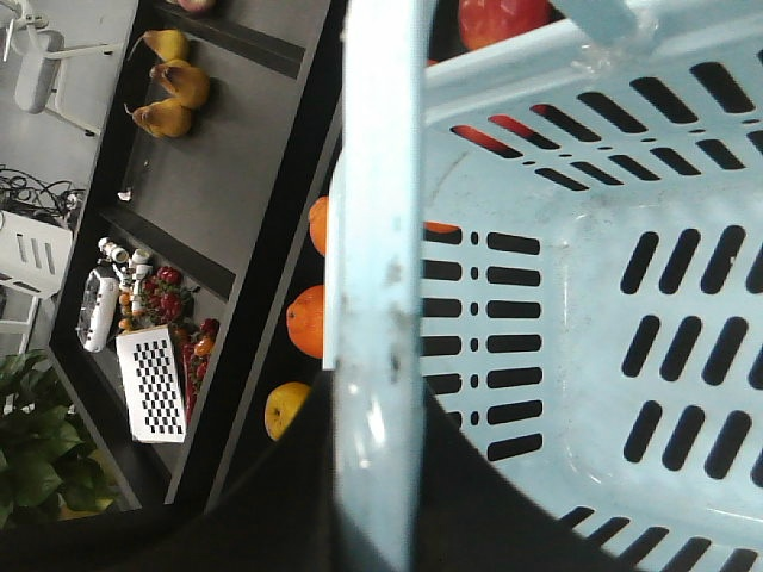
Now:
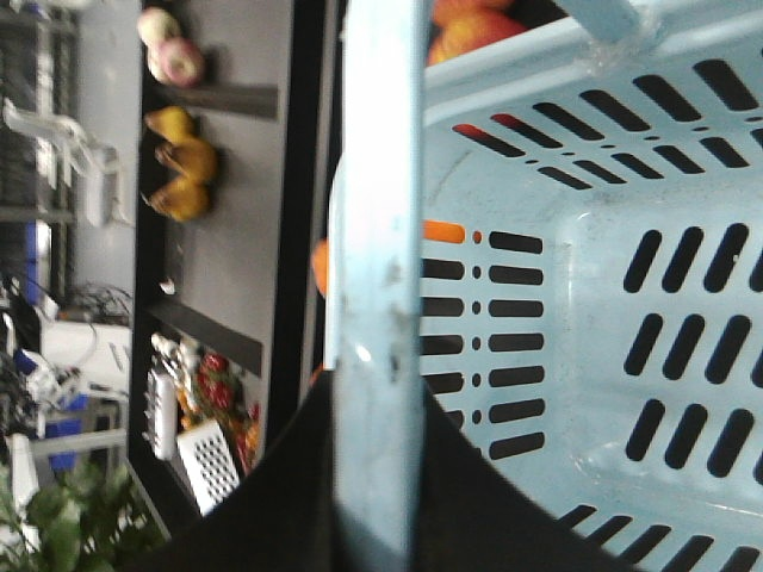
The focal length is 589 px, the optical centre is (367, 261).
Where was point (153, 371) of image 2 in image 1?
[96, 271]
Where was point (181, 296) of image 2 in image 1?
[139, 206]
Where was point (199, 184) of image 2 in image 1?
[186, 108]
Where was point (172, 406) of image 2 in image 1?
[111, 307]
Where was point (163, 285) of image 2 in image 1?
[121, 193]
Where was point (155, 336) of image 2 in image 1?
[104, 239]
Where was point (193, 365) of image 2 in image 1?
[143, 272]
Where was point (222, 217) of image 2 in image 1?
[202, 143]
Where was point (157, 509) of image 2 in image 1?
[81, 398]
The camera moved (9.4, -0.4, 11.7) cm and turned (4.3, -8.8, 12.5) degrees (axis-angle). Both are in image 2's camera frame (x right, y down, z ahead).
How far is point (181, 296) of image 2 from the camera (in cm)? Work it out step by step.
In image 1: (139, 206)
Lens distortion: small
Corrected for the turn = (139, 206) rotated by (-4.3, 8.8, -12.5) degrees = (236, 290)
Shift in x = 236 − 181 = 55 px
Pixels from centre = 236 − 367 = -131 px
Depth = (focal length × move right − pixels from centre × move ahead) / shift = (589 × 9.4 − (-131) × 11.7) / 55 = (5536.6 − (-1532.7)) / 55 = 7069.3 / 55 = 128.5 cm
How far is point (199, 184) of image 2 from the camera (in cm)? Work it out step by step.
In image 1: (186, 108)
Lens distortion: small
Corrected for the turn = (186, 108) rotated by (-4.3, 8.8, -12.5) degrees = (260, 190)
Shift in x = 260 − 199 = 61 px
Pixels from centre = 260 − 367 = -107 px
Depth = (focal length × move right − pixels from centre × move ahead) / shift = (589 × 9.4 − (-107) × 11.7) / 61 = (5536.6 − (-1251.9)) / 61 = 6788.5 / 61 = 111.3 cm
